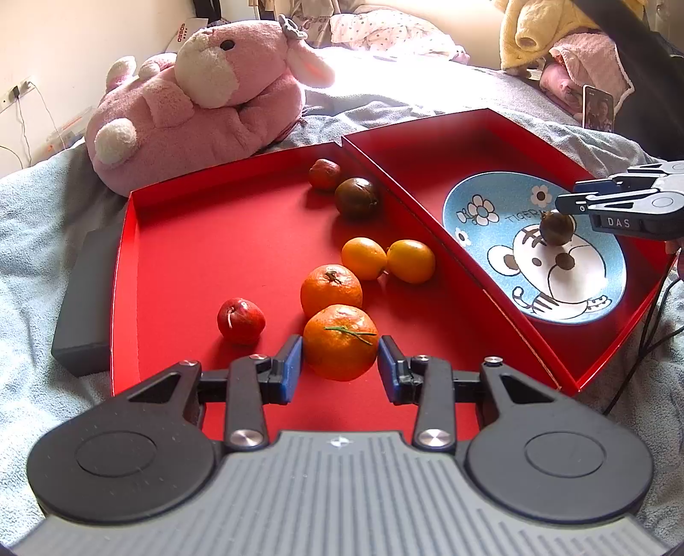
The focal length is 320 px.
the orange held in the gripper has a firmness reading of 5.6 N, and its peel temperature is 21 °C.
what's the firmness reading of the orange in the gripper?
the orange's firmness reading is 5.6 N.

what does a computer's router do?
passes data between networks

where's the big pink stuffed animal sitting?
on the bed, behind the red box

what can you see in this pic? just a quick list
fruit, red box, plate, plush toys, blanket, grippers

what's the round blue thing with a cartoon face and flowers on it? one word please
plate

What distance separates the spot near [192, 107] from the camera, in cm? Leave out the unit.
35.7

